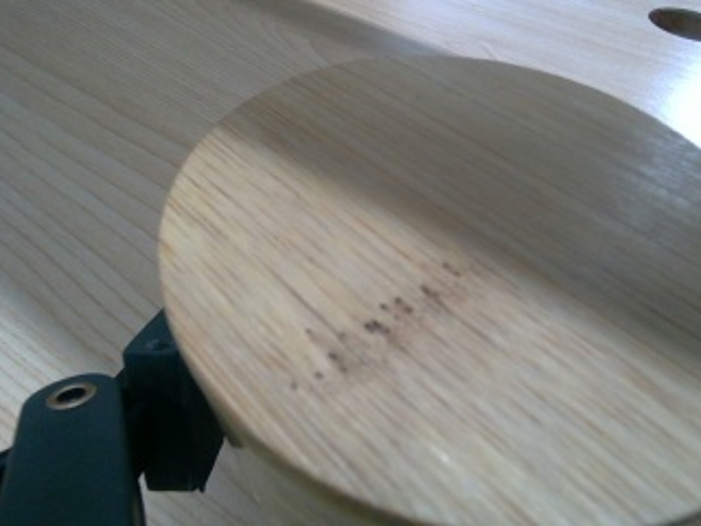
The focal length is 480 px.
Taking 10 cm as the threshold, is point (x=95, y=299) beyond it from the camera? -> yes
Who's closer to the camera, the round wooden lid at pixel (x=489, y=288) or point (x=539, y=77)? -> round wooden lid at pixel (x=489, y=288)
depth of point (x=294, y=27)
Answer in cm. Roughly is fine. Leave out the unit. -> 26
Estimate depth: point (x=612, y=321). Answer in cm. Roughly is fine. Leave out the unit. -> 4
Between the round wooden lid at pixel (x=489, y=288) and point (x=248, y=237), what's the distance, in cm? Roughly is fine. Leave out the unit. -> 2
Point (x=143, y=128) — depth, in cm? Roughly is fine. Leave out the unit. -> 20
